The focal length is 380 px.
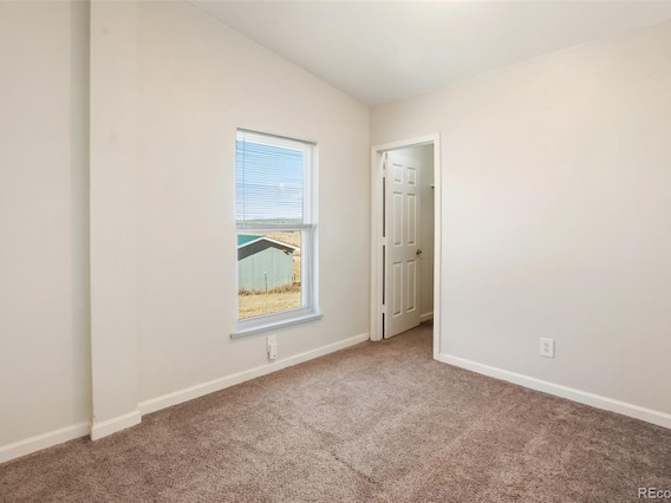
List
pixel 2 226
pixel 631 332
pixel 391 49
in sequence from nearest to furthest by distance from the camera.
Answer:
pixel 2 226
pixel 631 332
pixel 391 49

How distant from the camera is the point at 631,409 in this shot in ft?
7.69

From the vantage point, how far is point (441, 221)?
129 inches

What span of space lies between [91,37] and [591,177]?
3.07m

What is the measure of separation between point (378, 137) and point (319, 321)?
6.16 ft

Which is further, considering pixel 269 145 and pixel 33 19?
pixel 269 145

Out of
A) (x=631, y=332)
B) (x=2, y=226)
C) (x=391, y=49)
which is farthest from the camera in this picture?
(x=391, y=49)

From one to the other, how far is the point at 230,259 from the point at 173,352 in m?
0.74

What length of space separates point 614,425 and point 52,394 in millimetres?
3178

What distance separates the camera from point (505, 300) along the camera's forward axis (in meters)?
2.93

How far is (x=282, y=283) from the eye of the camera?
3.31 m

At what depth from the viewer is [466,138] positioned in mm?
3102

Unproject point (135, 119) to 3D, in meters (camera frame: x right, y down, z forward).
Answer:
(-1.17, -0.77, 2.25)

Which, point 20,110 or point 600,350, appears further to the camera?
point 600,350

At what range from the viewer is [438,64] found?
2.91m

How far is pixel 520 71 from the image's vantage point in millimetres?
2771

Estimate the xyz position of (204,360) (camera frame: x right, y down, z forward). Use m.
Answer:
(-0.92, 0.77, 2.69)

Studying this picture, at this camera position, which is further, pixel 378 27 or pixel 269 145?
pixel 269 145

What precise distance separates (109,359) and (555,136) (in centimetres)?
315

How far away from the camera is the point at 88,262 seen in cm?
214

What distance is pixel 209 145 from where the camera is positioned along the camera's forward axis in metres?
2.67

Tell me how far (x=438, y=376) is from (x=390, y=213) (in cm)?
170

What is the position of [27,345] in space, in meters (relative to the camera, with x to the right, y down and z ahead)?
(-1.59, 0.49, 1.98)
